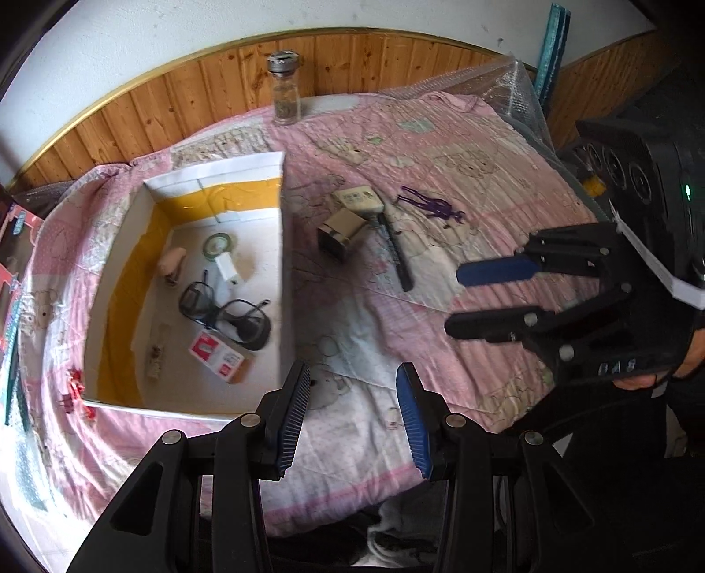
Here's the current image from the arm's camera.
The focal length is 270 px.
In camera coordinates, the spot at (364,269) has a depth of 0.367m.
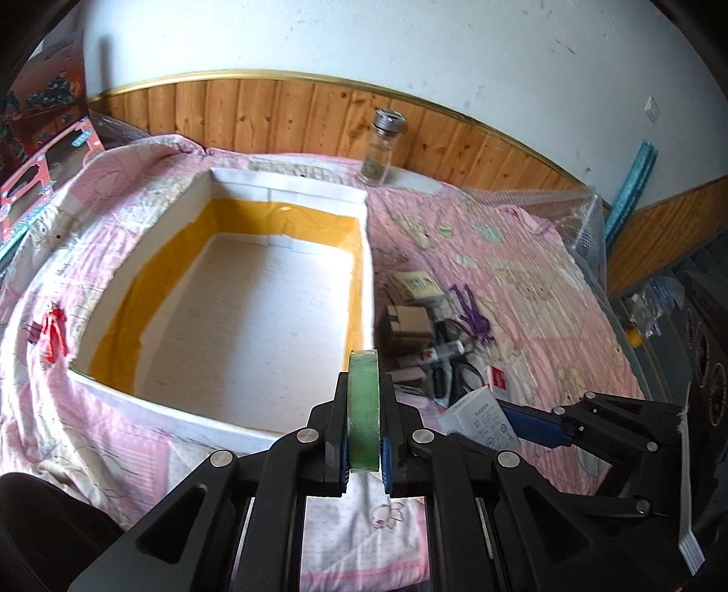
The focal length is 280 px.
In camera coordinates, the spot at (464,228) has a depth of 0.605m.
